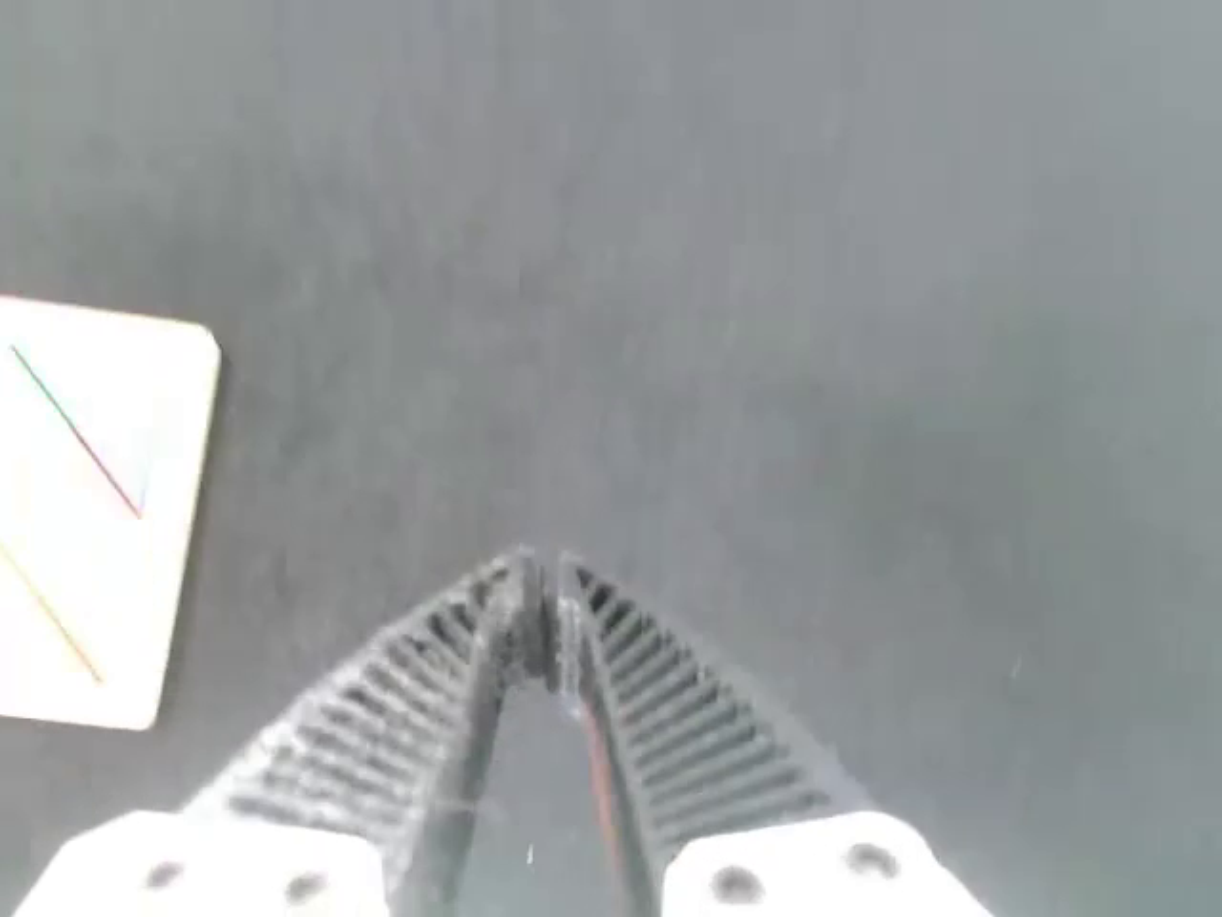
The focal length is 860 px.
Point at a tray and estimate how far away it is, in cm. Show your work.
Location: (115, 365)
Edges: (67, 723), (113, 311)
Apparent size = √((113 − 67)² + (723 − 311)²) = 415 px
Physical size ≈ 12.9 cm
Depth = focal length × physical size / apparent size = 860 × 12.9 / 415 = 26.7 cm
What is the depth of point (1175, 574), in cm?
32.2
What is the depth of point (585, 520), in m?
0.295
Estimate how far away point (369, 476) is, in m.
0.287
